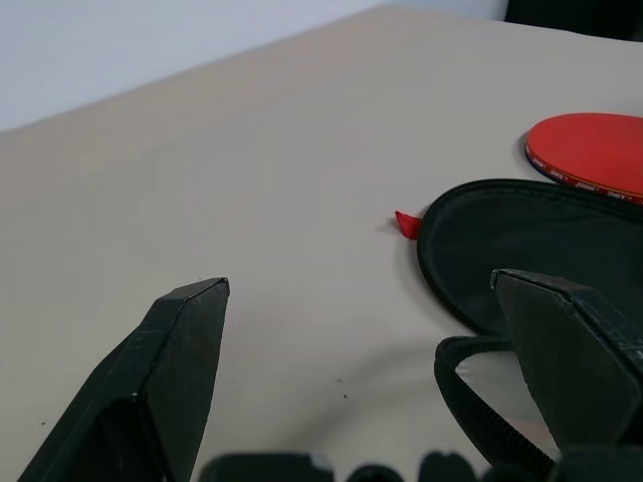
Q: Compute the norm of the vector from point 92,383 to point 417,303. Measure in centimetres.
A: 20.8
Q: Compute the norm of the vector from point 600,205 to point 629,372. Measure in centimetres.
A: 29.9
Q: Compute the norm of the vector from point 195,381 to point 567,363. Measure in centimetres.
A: 7.0
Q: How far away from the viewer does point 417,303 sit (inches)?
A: 9.7
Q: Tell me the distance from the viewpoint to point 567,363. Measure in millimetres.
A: 73
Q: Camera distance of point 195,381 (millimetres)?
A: 76
